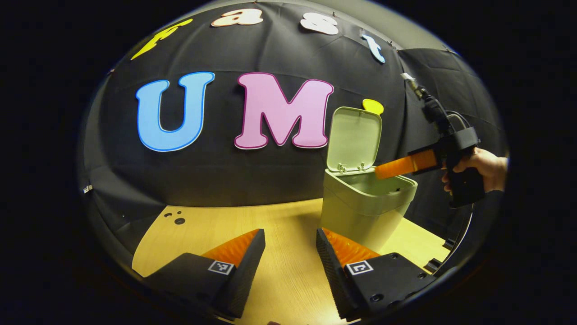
Q1. Is the surface at (370, 157) at a shallower depth than the surface at (347, 203)? Answer yes or no.
A1. no

Q2. what depth is the surface at (350, 259) at
I need it in cm. Round it.
A2. 8 cm

Q3. Quick one: depth of the surface at (344, 127) (cm)? Round it.
A3. 36 cm

Q4. depth of the surface at (244, 78)
I need it in cm. Round it.
A4. 38 cm

Q5. Find the distance between the surface at (199, 76) and the camera. I need it in cm. Round it.
A5. 31 cm

Q6. What depth does the camera see the surface at (359, 131) at (cm)? Round it.
A6. 38 cm

Q7. Please compute the straight-line distance between the surface at (359, 131) and the surface at (344, 127). I need it in cm. Round it.
A7. 6 cm

